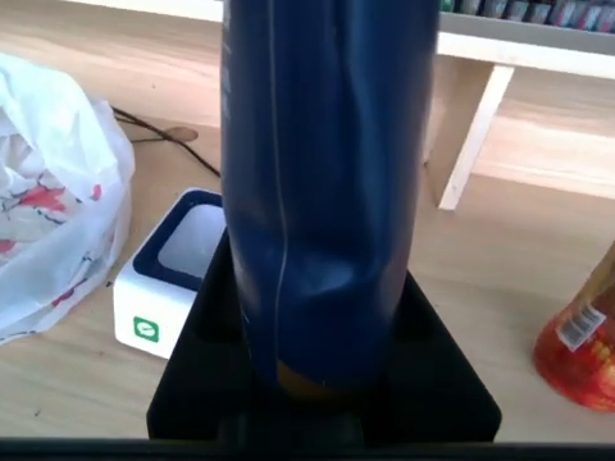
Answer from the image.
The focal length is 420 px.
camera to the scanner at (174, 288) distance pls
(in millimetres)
247
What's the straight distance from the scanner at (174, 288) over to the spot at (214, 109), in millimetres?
368
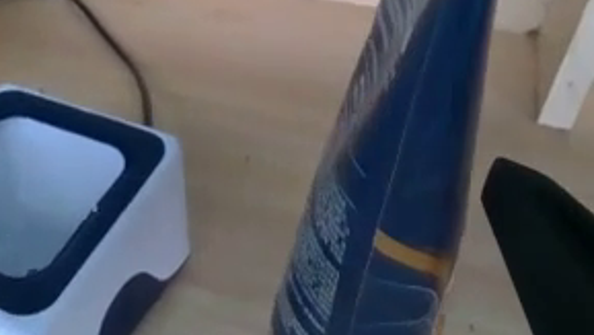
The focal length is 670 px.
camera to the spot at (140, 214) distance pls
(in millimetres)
236
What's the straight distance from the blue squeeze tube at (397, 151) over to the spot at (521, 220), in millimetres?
34
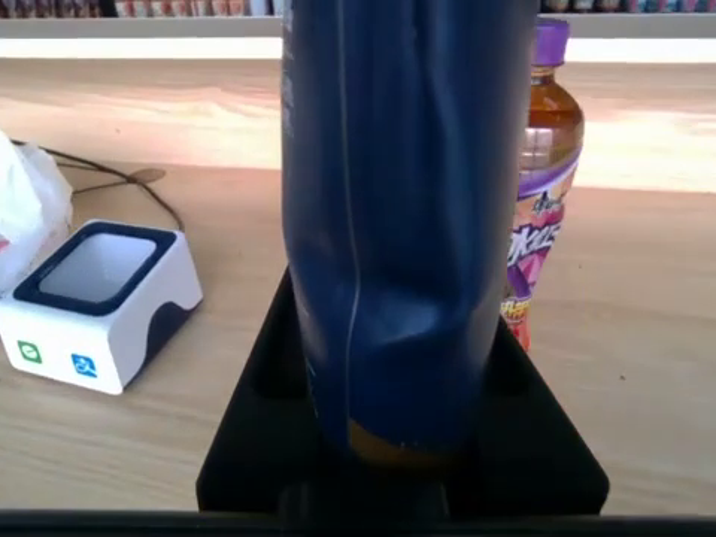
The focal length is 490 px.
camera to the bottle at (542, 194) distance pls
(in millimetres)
230
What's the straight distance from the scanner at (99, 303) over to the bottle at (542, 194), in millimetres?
273
